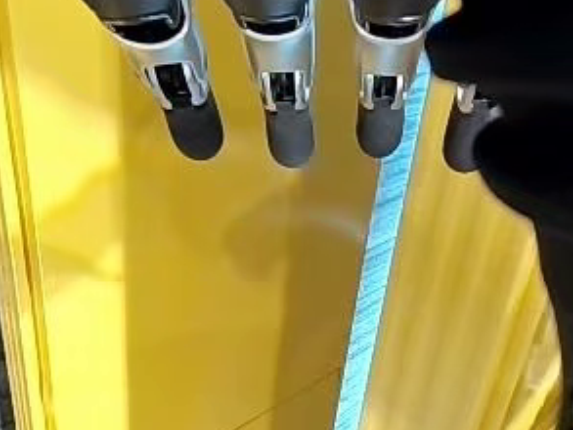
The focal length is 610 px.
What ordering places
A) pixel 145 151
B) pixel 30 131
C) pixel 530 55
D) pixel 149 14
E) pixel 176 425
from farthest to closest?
pixel 176 425 > pixel 145 151 > pixel 30 131 > pixel 149 14 > pixel 530 55

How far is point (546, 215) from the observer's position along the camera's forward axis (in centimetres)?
6.0

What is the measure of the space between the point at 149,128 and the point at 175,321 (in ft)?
0.53

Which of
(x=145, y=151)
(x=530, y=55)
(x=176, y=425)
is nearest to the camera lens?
(x=530, y=55)

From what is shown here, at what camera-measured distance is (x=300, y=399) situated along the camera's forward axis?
67.5 centimetres

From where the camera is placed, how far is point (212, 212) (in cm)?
49.3

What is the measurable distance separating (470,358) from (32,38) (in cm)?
32.1

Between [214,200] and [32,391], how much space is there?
0.639 ft

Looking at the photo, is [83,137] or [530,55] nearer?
[530,55]

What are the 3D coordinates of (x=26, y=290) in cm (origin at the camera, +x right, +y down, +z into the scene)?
(-17.3, 5.1, 41.8)

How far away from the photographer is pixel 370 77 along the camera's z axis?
0.515 ft

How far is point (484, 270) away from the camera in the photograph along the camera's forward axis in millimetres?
138

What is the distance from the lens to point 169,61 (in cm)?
14.0

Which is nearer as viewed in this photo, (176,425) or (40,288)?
(40,288)

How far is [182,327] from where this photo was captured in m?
0.51

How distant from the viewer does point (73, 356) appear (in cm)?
45.0

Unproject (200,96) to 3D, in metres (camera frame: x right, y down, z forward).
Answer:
(-0.021, -0.029, 0.158)

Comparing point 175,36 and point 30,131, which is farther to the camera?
point 30,131

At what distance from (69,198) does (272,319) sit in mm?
248

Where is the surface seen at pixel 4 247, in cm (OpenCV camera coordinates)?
(-18.1, 2.2, 40.8)

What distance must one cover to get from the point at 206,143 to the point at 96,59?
250 mm

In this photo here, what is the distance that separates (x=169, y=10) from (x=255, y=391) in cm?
53.5

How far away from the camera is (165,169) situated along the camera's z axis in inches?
17.83
